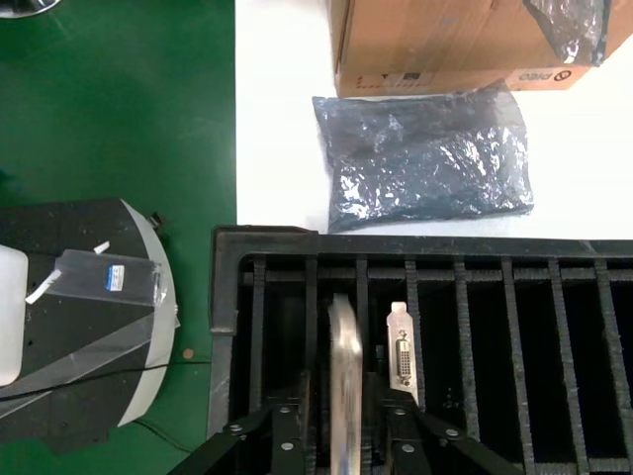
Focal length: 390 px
Input: For this photo, is the spot at [239, 162] or the spot at [195, 211] closer to the camera?
A) the spot at [195, 211]
B) the spot at [239, 162]
Output: B
Input: Pick the nearer of the spot at [272, 59] and the spot at [26, 355].
A) the spot at [272, 59]
B) the spot at [26, 355]
Output: A
Input: what is distance of the spot at [483, 38] to the camera
A) 395 mm
B) 204 mm
Output: A
Input: Straight-line distance, the spot at [239, 162] to the spot at [26, 355]?
A) 448 mm
B) 701 mm
C) 1096 mm
D) 286 mm
Output: B
